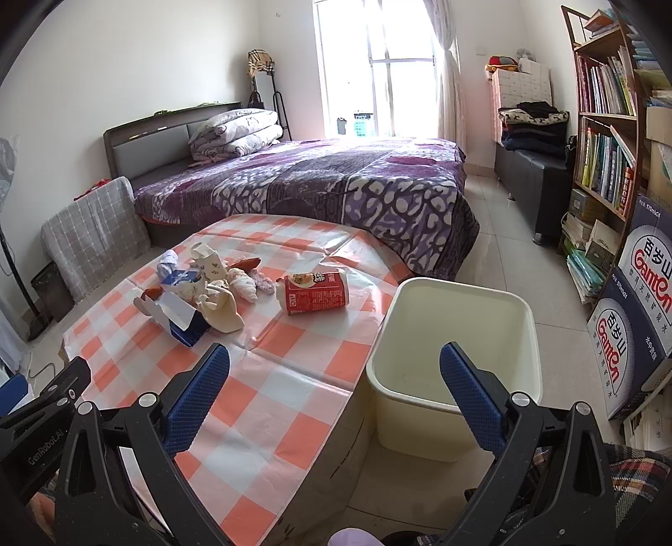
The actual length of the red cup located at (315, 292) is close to 101mm.
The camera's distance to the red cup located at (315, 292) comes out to 353mm.
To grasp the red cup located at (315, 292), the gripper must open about 54mm.
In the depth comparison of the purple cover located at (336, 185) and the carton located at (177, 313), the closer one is the carton.
